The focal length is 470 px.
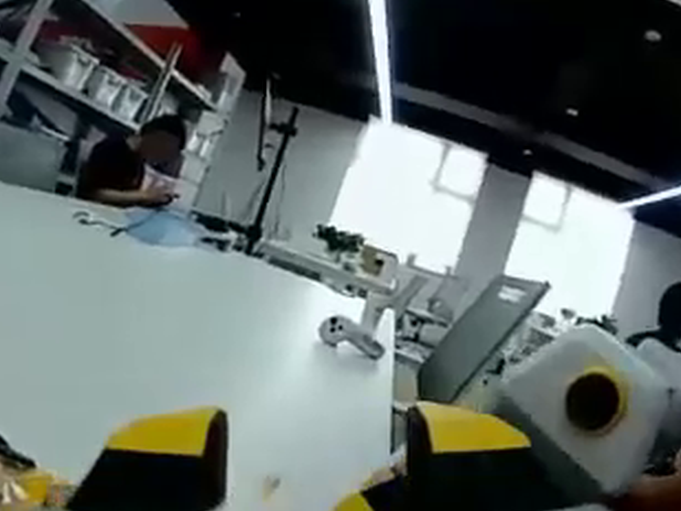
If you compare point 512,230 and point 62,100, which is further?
point 512,230

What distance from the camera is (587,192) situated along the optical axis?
528.9 centimetres

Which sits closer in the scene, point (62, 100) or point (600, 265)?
point (62, 100)

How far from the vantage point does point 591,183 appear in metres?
5.189

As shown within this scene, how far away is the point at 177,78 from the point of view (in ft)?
11.522

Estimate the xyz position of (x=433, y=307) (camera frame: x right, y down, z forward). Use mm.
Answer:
(970, 551, 4809)

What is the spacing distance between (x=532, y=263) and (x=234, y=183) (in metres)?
3.640

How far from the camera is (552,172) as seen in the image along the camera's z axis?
5.354m

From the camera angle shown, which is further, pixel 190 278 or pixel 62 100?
pixel 62 100

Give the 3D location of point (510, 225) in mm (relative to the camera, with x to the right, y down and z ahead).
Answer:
(2075, -328, 5422)

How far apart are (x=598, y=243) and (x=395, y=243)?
8.431 feet

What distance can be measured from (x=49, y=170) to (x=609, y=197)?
19.244ft

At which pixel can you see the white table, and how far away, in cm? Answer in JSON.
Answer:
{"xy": [146, 313], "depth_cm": 60.5}

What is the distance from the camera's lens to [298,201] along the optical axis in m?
5.632

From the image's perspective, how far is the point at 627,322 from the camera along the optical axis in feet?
16.162

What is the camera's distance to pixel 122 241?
3.529 ft

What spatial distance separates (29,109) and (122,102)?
2.301 ft

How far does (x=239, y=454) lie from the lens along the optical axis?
34.4cm
